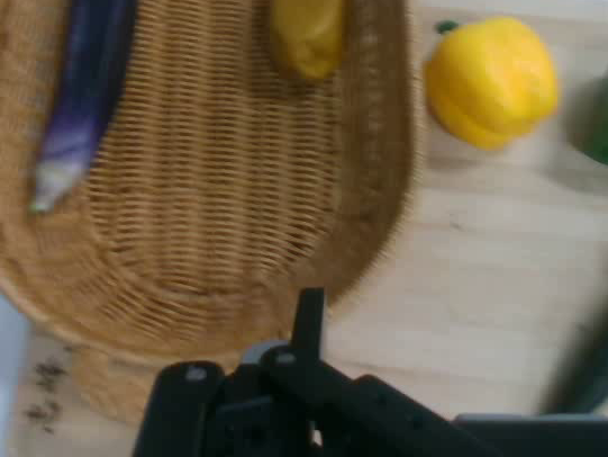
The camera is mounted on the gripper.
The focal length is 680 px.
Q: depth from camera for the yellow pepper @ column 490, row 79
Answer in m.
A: 0.417 metres.
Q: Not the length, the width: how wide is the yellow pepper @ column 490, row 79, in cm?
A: 8.1 centimetres.
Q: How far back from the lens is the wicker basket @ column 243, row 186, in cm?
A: 44.7 centimetres.
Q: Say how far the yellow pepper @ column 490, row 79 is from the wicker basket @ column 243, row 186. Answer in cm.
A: 17.3 centimetres.
